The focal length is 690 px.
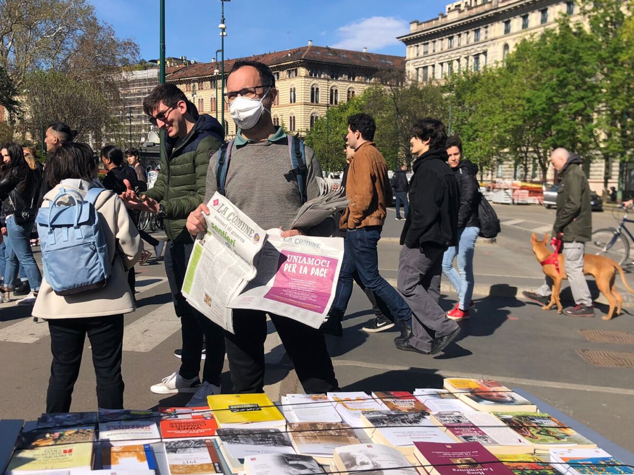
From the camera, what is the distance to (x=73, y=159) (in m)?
3.76

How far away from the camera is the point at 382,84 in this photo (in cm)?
7386

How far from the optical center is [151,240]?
6.55m

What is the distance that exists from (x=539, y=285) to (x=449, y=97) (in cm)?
5827

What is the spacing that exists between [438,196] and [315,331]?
284 cm

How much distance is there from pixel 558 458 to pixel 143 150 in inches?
832

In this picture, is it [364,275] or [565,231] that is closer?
[364,275]

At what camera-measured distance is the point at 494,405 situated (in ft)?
10.0

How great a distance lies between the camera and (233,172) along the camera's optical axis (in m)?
3.70

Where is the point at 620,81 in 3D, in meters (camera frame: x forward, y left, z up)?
(43.82, -18.73, 9.61)

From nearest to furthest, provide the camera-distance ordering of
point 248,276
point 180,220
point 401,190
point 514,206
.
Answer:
point 248,276 < point 180,220 < point 401,190 < point 514,206

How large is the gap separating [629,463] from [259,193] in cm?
209

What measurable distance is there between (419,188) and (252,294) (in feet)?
11.1

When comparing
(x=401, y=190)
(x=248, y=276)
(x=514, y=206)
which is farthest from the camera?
(x=514, y=206)

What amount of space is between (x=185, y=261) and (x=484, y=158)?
60802mm

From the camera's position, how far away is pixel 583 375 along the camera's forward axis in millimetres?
6051

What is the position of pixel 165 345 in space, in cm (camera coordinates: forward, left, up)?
(671, 149, -106)

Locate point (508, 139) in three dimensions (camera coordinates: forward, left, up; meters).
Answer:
(59.36, -16.17, 8.24)

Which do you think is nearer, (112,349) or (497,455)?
(497,455)

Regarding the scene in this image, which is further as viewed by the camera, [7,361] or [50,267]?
[7,361]

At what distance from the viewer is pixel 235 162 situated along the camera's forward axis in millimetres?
3708

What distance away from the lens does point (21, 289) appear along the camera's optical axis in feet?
29.9

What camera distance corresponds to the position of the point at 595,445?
2.72m
